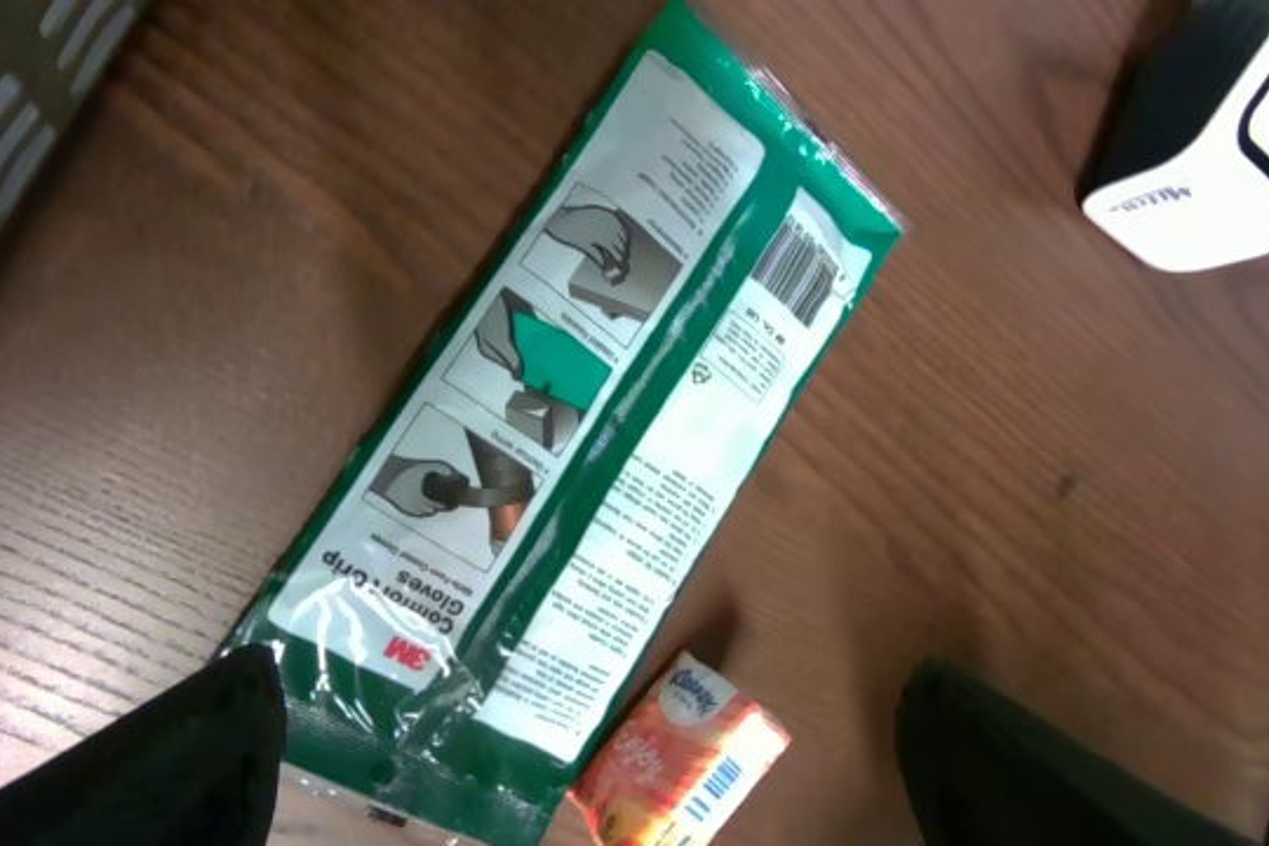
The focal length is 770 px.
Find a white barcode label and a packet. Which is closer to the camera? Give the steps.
White barcode label: at (795, 271), depth ~ 30.7 cm
Packet: at (461, 602), depth ~ 26.5 cm
Depths: 26.5 < 30.7
Answer: packet
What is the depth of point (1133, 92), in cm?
38.4
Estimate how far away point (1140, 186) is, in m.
0.354
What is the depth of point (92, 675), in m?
0.237
